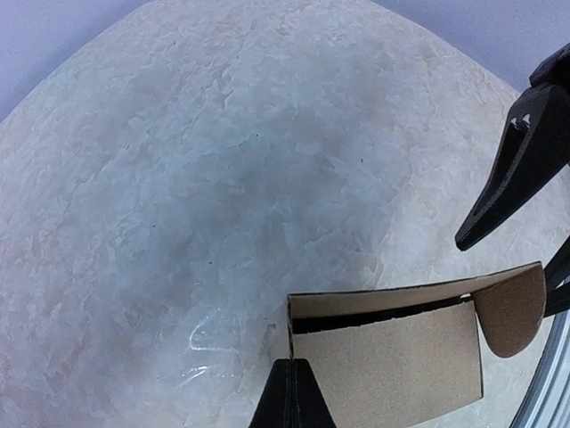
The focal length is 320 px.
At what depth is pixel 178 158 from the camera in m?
0.287

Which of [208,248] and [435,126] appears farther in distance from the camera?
[435,126]

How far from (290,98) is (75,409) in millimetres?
372

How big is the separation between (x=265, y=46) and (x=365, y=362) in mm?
358

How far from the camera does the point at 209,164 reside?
0.939 ft

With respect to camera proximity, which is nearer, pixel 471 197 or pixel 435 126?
pixel 471 197

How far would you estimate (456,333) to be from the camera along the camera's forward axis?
0.452ft

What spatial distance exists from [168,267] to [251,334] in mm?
88

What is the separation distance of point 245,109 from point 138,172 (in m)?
0.126

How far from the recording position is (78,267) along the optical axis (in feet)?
0.793

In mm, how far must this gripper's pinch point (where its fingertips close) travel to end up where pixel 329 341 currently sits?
43

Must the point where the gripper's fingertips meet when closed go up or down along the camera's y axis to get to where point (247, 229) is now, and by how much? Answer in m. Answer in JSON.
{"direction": "up", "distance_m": 0.038}

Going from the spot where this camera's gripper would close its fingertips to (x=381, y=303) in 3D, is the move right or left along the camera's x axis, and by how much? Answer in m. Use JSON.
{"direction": "right", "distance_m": 0.039}

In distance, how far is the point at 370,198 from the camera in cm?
28.4

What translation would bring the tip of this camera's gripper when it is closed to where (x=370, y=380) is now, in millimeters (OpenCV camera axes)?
(38, 26, 34)

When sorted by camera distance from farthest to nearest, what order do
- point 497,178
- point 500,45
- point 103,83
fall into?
point 500,45, point 103,83, point 497,178

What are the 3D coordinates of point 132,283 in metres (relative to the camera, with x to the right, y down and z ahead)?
(-0.130, 0.058, 0.242)

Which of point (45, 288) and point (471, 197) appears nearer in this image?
point (45, 288)

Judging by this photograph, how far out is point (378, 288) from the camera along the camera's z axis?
253 mm

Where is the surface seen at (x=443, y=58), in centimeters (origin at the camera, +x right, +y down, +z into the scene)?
(22.7, -22.4, 37.5)

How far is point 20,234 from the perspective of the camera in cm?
24.6

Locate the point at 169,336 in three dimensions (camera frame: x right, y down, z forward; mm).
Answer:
(-93, 98, 229)

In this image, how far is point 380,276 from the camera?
25.7cm

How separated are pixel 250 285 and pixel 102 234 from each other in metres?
0.145

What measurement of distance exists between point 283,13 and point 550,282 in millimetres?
436

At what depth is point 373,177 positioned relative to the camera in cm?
29.2

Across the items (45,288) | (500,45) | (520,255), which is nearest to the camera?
(45,288)
